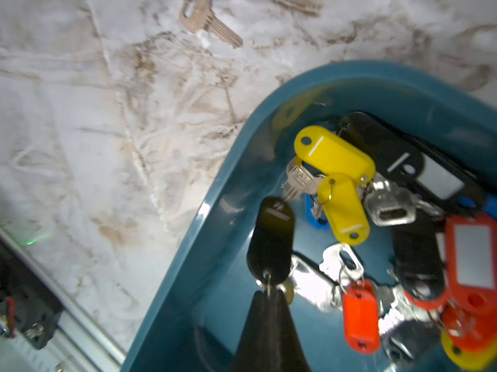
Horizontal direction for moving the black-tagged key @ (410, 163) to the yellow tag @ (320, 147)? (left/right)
left

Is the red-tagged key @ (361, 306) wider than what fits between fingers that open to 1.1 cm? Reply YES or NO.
YES

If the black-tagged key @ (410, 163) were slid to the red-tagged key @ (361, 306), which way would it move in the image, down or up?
down

